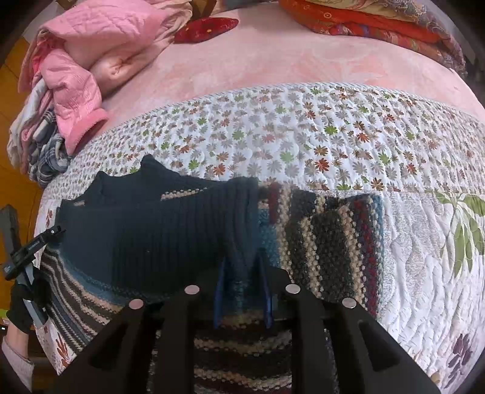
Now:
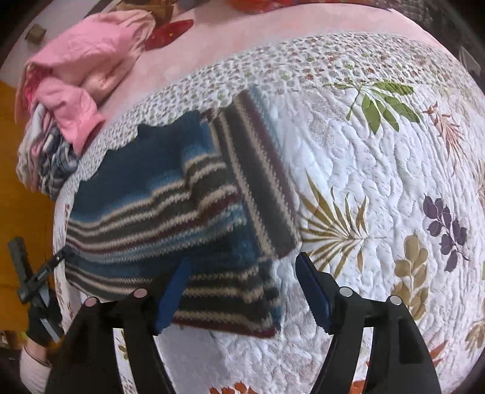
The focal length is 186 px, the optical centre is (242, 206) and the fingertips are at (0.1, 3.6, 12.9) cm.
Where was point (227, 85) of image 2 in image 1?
[297, 137]
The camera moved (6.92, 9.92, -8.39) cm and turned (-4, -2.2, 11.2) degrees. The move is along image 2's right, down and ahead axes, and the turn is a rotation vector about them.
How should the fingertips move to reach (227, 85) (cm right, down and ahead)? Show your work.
In image 1: (297, 137)
Lens distortion: too large to triangulate
Depth by eye ≈ 24.8 cm
Right of the camera ≈ -2.4 cm
Down from the camera ≈ -18.9 cm
From the fingertips = (right, down, depth) - fingertips = (-2.4, -18.9, 24.8) - (0.1, 3.6, 12.9) = (-2.5, -22.5, 11.9) cm
If I closed now, would that point be between the fingertips? no
